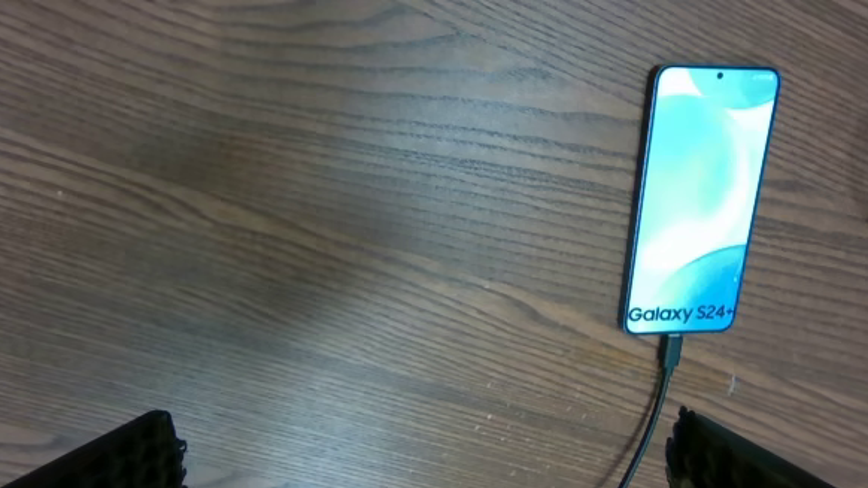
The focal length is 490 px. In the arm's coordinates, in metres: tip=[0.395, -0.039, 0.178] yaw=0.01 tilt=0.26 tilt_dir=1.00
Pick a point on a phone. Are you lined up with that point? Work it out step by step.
Phone: pixel (707, 127)
Spot straight below the gripper: (363, 252)
Gap right in the picture ~ 0.194 m
Gap up in the picture ~ 0.072 m
Picture right, in the arm's axes = (cos(yaw), sin(yaw)) = (cos(0.01), sin(0.01)) = (1.000, 0.010)
Picture up, in the arm's axes = (-sin(yaw), cos(yaw)) = (-0.010, 1.000)
Move = gap right * picture right + gap up * picture up = 0.194 * (1.000, 0.010) + 0.072 * (-0.010, 1.000) = (0.193, 0.074) m
Goal = tip + move = (0.395, -0.039) + (0.193, 0.074) = (0.588, 0.035) m
Distance to move = sqrt(0.193**2 + 0.074**2) = 0.207 m
Lined up (within 0.02 m)? 0.207 >= 0.02, so no
